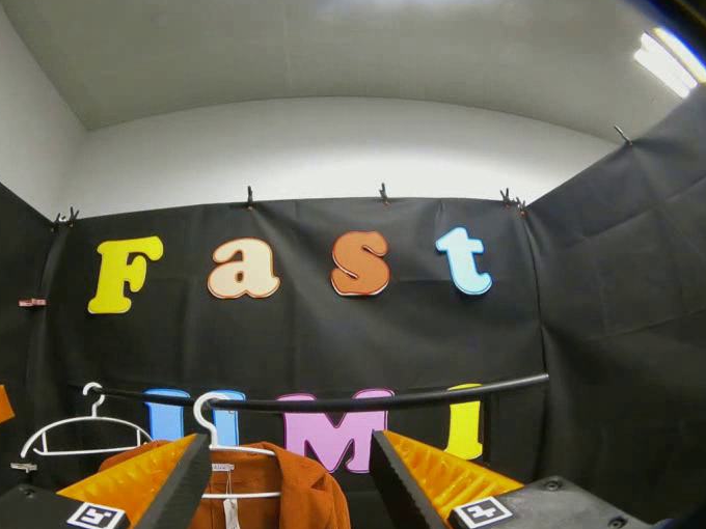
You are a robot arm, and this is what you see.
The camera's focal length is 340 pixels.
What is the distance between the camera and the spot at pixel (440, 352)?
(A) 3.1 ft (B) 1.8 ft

A

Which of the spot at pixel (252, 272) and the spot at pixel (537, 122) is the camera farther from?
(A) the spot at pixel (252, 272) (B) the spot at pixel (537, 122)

B

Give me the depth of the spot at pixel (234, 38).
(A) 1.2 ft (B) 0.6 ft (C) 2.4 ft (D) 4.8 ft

D

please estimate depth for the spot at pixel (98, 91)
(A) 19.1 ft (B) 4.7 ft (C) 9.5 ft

B

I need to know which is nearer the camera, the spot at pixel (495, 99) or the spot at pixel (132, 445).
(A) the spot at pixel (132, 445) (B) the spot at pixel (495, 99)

A

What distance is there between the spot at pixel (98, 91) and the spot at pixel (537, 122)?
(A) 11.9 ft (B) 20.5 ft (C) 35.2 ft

A

